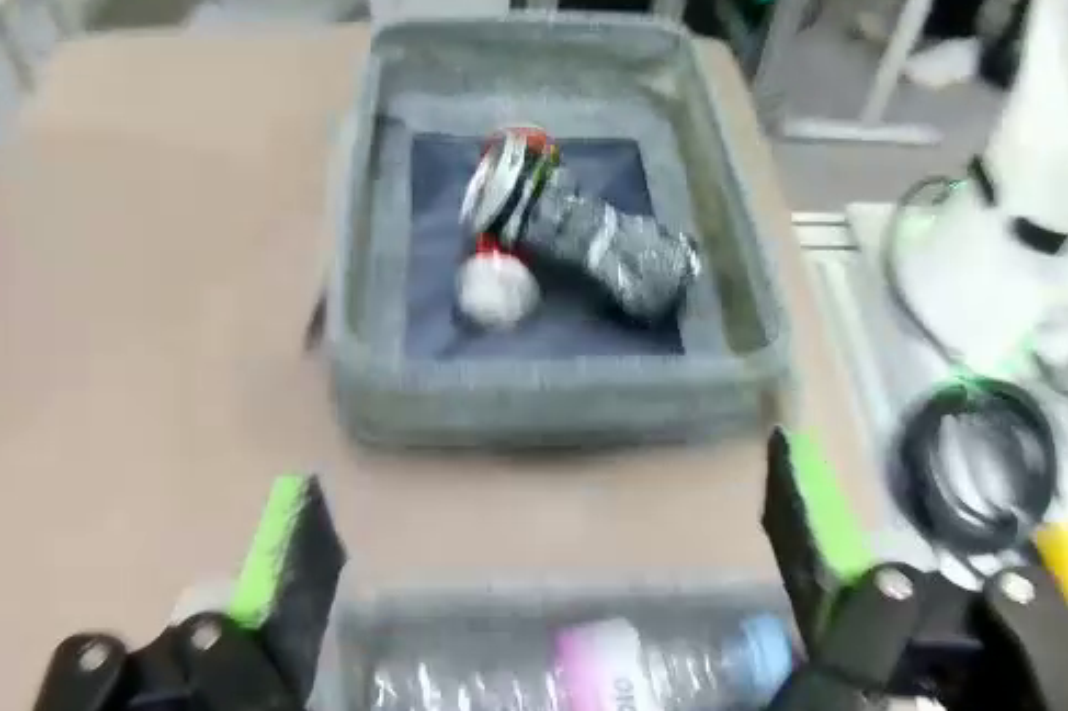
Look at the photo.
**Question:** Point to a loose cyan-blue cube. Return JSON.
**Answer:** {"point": null}

